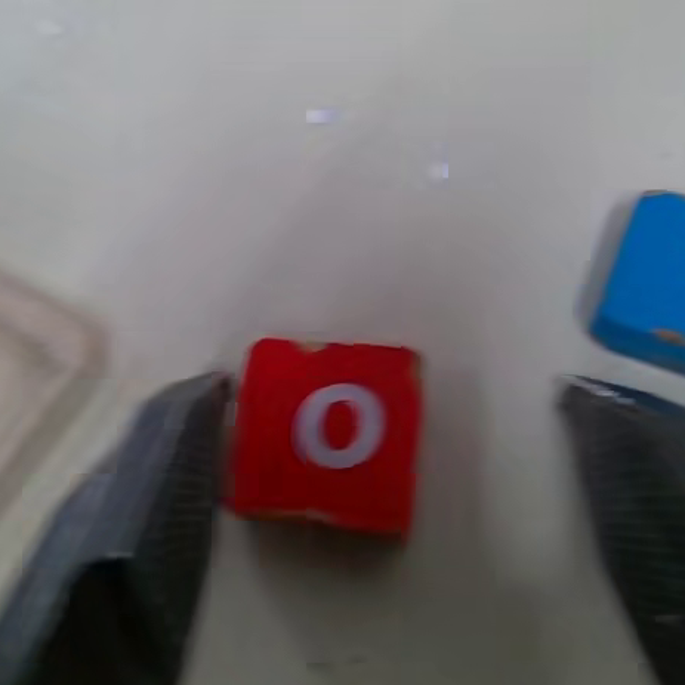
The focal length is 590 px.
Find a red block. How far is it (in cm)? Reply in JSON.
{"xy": [327, 413], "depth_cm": 9.4}
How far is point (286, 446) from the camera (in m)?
0.093
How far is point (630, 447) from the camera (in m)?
0.076
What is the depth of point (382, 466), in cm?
9.0
